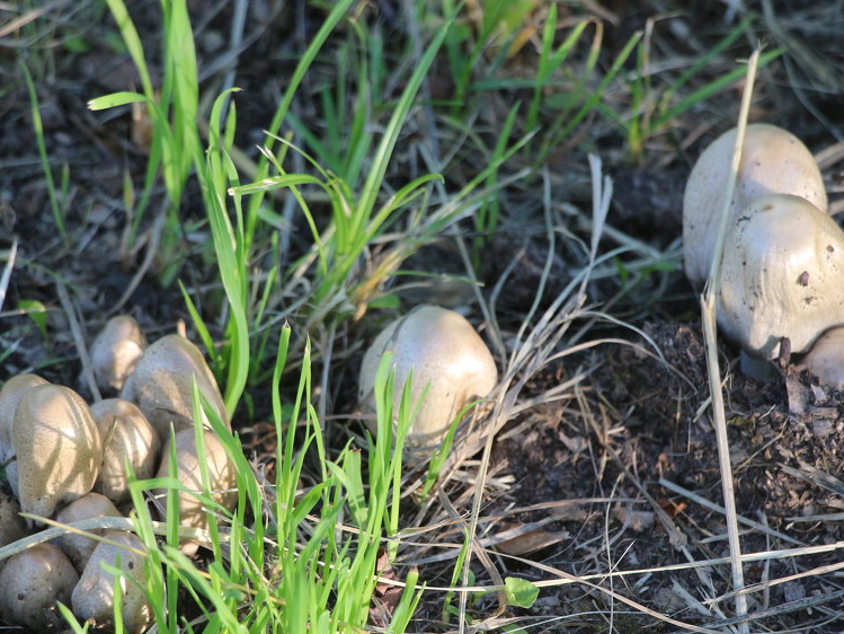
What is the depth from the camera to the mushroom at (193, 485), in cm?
202.5
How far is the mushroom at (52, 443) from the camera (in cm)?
193.3
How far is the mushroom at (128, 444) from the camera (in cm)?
203.5
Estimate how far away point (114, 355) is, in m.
2.328
